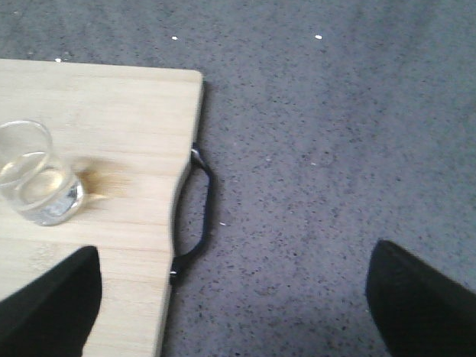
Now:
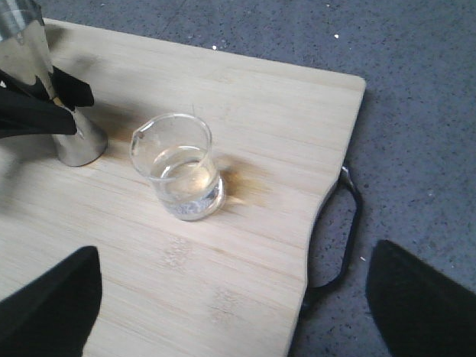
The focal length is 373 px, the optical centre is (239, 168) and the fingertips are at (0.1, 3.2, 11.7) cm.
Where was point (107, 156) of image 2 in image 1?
out of view
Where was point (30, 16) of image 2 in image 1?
out of view
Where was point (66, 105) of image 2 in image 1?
out of view
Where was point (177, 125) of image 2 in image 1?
[15, 133]
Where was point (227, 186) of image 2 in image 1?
[87, 186]
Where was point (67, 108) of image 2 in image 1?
out of view
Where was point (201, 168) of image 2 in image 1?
[54, 172]
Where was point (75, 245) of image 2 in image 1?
out of view
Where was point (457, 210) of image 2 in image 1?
[289, 168]
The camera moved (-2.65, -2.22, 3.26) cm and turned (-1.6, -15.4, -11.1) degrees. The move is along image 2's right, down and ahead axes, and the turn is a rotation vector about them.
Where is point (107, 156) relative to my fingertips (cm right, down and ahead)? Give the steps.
In image 1: out of view, so can't triangulate
Estimated depth: about 29.5 cm
Right of the camera = (x - centre x) * depth / focal length = (107 - 239) * 29.5 / 373 = -10.4 cm
Down from the camera = (y - centre y) * depth / focal length = (156 - 168) * 29.5 / 373 = -0.9 cm
From the fingertips = (right, down, depth) - fingertips = (-10.4, -0.9, 29.5) - (0.1, 3.2, 11.7) = (-10.5, -4.1, 17.8) cm
Between the fingers? no
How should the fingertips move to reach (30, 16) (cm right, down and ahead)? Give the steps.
In image 1: out of view, so can't triangulate
Estimated depth: about 22.2 cm
Right of the camera: about -12.3 cm
Down from the camera: about -8.9 cm
From the fingertips = (right, down, depth) - fingertips = (-12.3, -8.9, 22.2) - (0.1, 3.2, 11.7) = (-12.4, -12.1, 10.5) cm
Between the fingers? no
